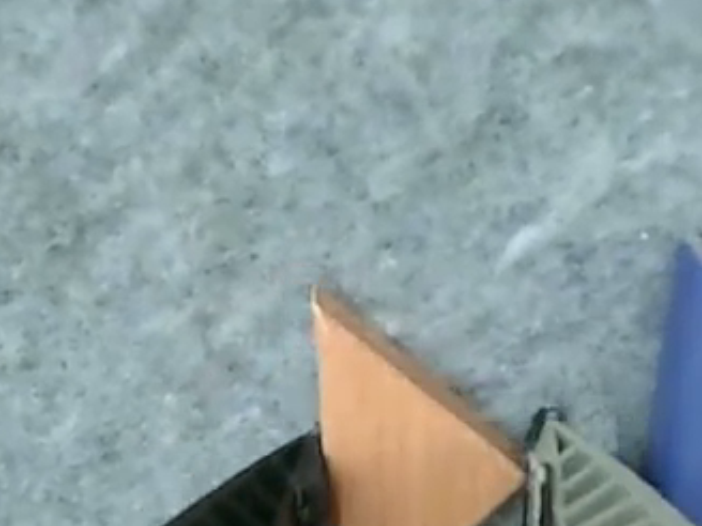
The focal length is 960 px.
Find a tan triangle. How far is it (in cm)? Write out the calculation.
Pixel: (392, 447)
Endpoints: (327, 458), (519, 443)
Span in pixels = √((519 - 327)² + (458 - 443)²) = 193 px
Physical span ≈ 2.4 cm
Depth = focal length × physical span / span in pixels = 960 × 2.4 / 193 = 11.9 cm
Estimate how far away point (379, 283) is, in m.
0.112
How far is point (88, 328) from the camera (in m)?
0.114
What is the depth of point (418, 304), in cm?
11.4
